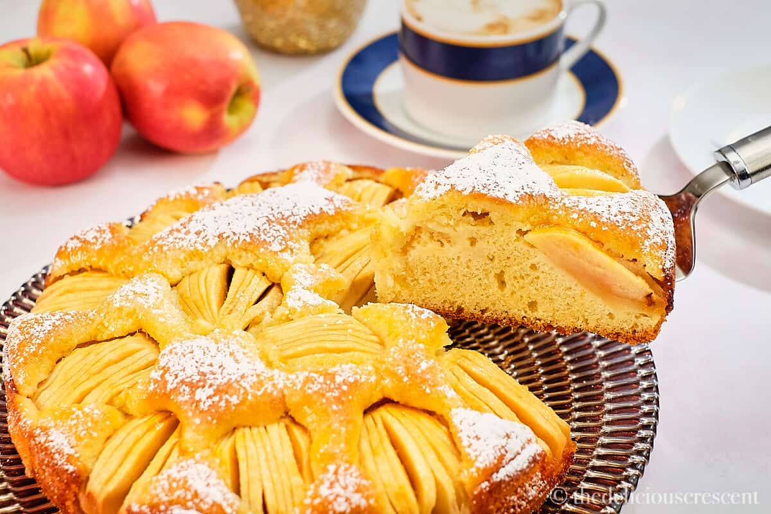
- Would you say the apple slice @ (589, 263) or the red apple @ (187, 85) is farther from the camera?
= red apple
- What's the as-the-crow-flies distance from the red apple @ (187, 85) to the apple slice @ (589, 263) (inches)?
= 9.4
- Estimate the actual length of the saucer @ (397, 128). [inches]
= 5.9
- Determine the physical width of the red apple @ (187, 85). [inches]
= 3.0
